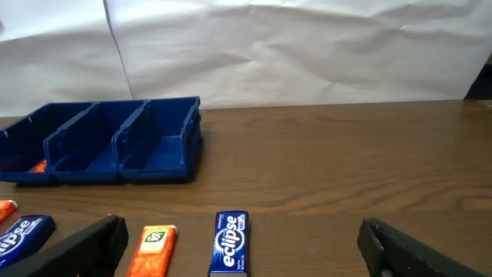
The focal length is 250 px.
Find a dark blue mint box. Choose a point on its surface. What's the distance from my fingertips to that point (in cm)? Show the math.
Where the fingertips would meet: pixel (245, 218), depth: about 9.9 cm
Dark blue mint box: pixel (229, 265), depth: about 24.2 cm
Forward = object depth - fingertip depth = 24.2 - 9.9 = 14.3 cm
Right of the fingertips: about -1.5 cm
Down from the fingertips: about 8.9 cm
Distance = sqrt(forward^2 + right^2 + down^2) = sqrt(14.3^2 + (-1.5)^2 + 8.9^2) = 16.9 cm
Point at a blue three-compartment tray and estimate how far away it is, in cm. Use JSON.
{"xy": [98, 141], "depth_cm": 46.3}
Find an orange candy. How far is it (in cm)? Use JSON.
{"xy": [149, 265], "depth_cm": 25.0}
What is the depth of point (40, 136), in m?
0.447
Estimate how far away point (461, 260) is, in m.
0.257
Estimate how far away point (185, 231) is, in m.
0.307
